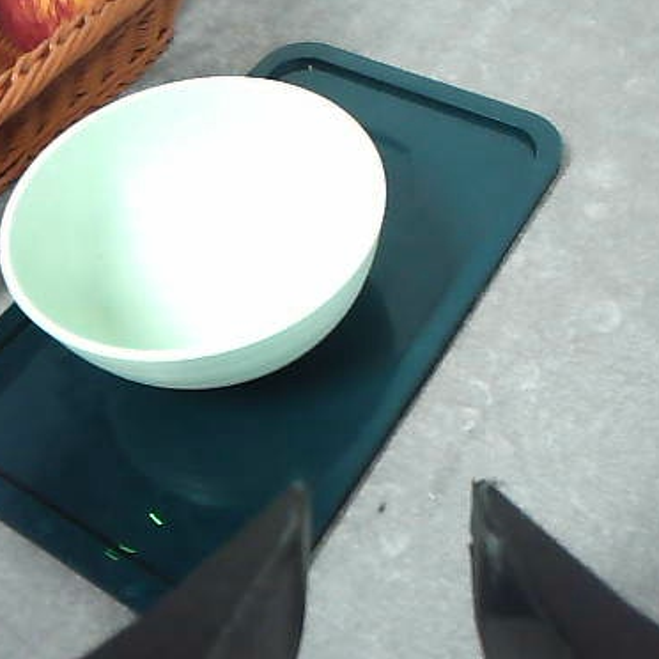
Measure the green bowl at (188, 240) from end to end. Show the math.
True size ≈ 13.3 cm
Edges: (0, 232), (378, 232)
Apparent size = 378 - 0 = 378 px
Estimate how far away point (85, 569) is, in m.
0.264
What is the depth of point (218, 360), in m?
0.255
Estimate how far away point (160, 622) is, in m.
0.083
